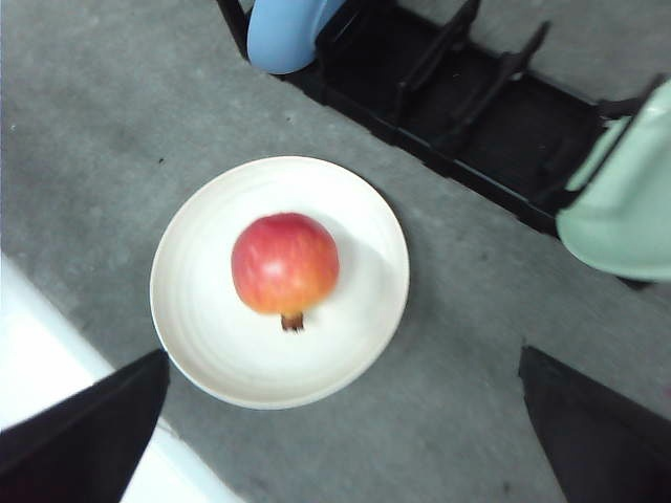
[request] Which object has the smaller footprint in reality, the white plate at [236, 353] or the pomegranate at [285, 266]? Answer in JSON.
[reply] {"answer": "pomegranate"}
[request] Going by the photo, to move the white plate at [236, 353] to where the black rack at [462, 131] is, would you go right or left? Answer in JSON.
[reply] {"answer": "right"}
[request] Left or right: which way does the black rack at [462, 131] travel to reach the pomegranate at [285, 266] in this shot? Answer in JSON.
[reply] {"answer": "left"}
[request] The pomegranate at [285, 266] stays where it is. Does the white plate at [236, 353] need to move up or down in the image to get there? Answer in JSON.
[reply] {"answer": "up"}
